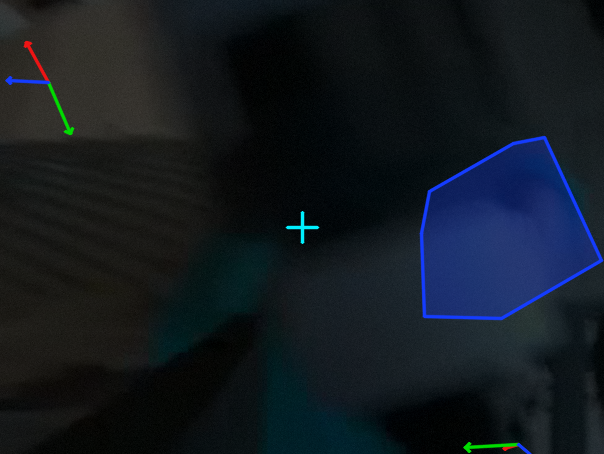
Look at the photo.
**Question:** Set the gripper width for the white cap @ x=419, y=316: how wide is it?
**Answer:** 0.7 in

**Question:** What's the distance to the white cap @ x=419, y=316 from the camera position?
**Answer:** 2.9 in

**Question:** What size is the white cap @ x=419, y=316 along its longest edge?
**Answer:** 1.1 in

